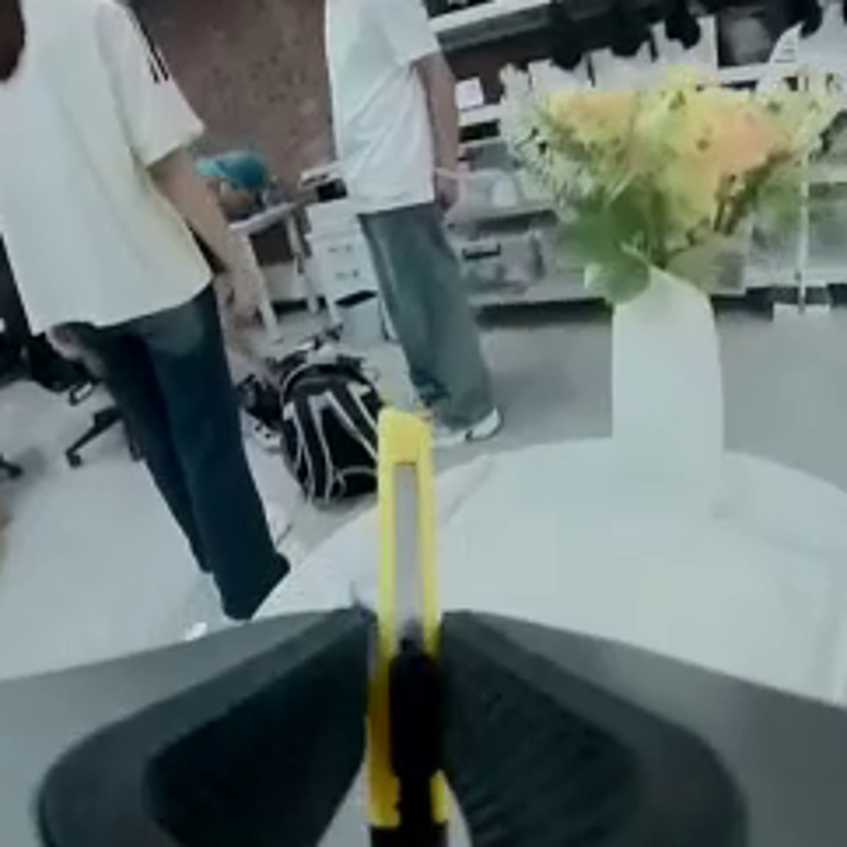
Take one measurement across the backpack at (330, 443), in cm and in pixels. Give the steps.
True span: about 41.6 cm
Edge pixels: (323, 354), (335, 498)
Span in pixels = sqrt((335 - 323)^2 + (498 - 354)^2) = 144 px
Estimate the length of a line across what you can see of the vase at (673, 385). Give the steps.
True span: about 6.6 cm
Edge pixels: (614, 385), (719, 385)
Span in pixels = 719 - 614 = 105 px
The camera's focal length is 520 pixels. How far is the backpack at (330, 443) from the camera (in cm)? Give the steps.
Distance = focal length * true span / span in pixels = 520 * 41.6 / 144 = 150.2 cm
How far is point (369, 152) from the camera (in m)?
1.373
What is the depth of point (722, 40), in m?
1.684
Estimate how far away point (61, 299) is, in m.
0.892
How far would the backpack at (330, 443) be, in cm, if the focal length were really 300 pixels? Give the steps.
Distance = focal length * true span / span in pixels = 300 * 41.6 / 144 = 86.7 cm
